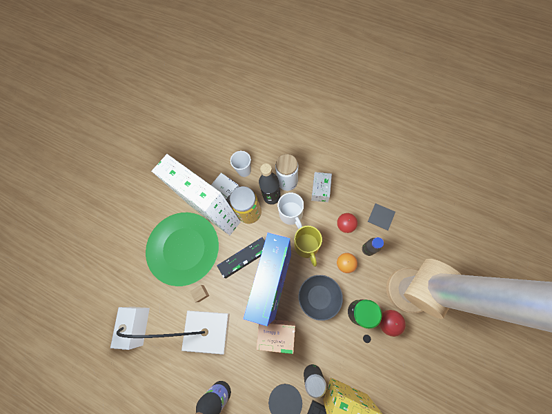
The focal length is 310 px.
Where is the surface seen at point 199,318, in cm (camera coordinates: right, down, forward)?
(-22.8, 33.3, 91.5)

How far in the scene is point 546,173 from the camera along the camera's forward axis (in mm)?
1018

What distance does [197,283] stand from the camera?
0.98m

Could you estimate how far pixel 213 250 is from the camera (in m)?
0.99

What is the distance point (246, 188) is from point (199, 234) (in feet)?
0.83

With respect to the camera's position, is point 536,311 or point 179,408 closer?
point 536,311

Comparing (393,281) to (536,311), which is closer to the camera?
(536,311)

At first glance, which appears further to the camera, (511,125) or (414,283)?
(511,125)

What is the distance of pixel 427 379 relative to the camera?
0.86 meters

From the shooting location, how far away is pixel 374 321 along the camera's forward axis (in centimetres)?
81.4

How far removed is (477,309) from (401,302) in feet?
1.06

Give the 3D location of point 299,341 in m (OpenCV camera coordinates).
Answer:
(0.069, 0.401, 0.911)

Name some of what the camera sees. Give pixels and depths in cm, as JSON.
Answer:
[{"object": "can", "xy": [314, 381], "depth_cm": 76.0}, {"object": "box", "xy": [277, 337], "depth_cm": 76.6}, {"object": "bowl", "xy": [320, 297], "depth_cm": 94.1}]

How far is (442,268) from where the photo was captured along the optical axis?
73.0 cm

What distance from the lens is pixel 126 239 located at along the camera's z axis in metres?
1.03

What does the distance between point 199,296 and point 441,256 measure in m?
0.76

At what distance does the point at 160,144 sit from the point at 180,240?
0.38 meters

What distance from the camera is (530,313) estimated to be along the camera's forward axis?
0.47 metres
